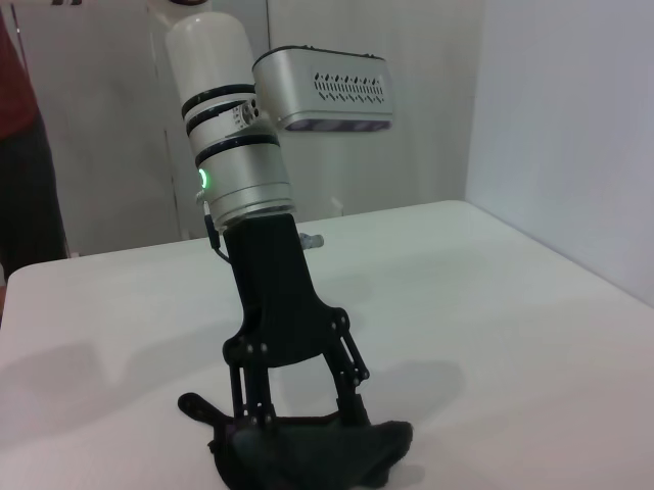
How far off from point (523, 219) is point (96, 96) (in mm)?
1355

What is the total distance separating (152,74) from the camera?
68.83 inches

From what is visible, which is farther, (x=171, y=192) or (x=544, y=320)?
(x=171, y=192)

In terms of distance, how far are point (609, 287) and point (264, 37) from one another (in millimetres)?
1458

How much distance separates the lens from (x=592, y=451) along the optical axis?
0.424m

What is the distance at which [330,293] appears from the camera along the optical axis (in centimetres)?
62.2

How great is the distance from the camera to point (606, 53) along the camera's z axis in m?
0.596

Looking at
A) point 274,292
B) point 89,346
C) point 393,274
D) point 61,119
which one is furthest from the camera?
point 61,119

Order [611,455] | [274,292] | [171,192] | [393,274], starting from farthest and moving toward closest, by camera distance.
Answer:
[171,192]
[393,274]
[611,455]
[274,292]

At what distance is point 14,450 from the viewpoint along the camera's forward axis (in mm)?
426

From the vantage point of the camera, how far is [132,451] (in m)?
0.425

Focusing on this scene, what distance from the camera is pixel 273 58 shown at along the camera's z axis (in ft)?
1.042

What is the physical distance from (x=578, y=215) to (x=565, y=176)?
1.80 inches

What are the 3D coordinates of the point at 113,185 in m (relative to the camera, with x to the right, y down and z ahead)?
(-0.643, -0.181, 1.823)

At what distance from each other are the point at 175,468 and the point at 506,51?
1.905 ft

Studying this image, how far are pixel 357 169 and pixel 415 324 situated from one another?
0.976 meters

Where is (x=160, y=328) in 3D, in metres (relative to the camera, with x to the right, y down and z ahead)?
(-0.157, 0.074, 0.565)

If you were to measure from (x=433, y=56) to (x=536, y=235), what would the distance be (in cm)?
53.5

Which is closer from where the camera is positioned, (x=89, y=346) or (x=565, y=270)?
(x=89, y=346)

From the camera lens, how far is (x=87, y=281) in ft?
2.107

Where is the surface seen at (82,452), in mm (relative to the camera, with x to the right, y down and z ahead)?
(-171, 140, 424)

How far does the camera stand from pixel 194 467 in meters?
0.412

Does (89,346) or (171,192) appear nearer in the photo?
(89,346)
